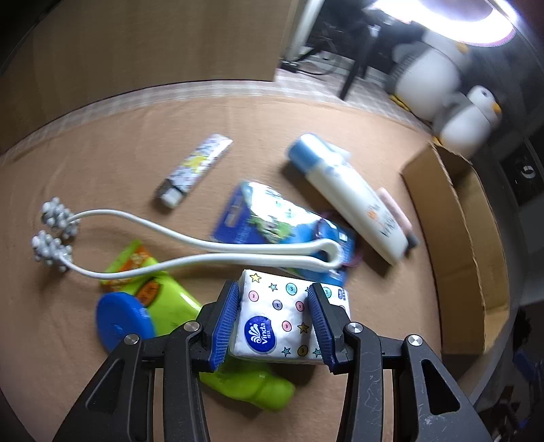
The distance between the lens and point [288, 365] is 5.7in.
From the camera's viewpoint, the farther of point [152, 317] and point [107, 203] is point [107, 203].
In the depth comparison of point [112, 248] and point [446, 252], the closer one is point [112, 248].
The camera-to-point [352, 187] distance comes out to 7.5in.
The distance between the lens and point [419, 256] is 8.7in.
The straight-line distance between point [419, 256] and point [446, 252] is 1.6in.
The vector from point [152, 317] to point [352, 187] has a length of 8.2in.
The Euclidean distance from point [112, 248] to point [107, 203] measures 1.9in.
